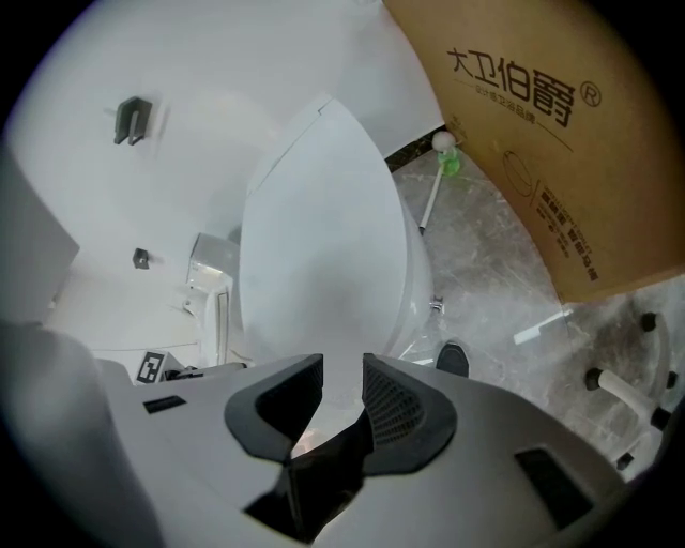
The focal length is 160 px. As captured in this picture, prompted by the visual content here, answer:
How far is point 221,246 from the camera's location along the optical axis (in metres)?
0.727

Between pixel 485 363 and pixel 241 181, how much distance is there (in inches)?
46.76

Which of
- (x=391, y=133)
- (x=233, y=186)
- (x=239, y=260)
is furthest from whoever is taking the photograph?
(x=239, y=260)

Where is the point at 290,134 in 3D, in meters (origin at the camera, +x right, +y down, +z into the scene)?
(-0.147, -0.393, 0.351)

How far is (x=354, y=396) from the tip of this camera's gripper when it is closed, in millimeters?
664

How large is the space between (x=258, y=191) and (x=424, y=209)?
602 millimetres

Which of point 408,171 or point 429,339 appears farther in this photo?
point 408,171

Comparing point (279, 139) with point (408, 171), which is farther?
point (408, 171)

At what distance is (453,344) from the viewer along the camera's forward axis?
1.409ft

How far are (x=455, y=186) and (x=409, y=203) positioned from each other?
20.3cm

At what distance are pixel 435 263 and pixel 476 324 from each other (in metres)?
0.246

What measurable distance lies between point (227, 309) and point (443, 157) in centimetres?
117.1

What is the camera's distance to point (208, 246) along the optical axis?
0.672 m

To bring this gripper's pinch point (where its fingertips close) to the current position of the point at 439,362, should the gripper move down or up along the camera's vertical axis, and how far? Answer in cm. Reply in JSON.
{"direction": "down", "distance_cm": 21.7}

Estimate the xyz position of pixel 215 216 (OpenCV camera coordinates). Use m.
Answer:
(-0.747, -0.346, 0.769)

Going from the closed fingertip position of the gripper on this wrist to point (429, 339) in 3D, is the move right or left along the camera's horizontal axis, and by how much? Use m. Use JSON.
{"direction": "right", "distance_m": 0.293}

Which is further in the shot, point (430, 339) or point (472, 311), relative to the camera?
point (430, 339)

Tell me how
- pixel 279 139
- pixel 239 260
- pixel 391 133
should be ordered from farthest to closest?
pixel 239 260 > pixel 391 133 > pixel 279 139

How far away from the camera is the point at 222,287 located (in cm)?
72.6

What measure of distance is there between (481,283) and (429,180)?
477 mm

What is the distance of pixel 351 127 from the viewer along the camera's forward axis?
18.9 centimetres

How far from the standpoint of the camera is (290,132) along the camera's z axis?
35.9cm

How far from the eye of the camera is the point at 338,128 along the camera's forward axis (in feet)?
0.672

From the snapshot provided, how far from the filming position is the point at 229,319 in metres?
0.658

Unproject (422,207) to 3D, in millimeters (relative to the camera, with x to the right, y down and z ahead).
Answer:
(325, -285, 602)

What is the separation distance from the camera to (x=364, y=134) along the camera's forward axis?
0.173m

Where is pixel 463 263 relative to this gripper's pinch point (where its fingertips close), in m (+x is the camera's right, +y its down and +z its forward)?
(0.406, -0.094, 0.359)
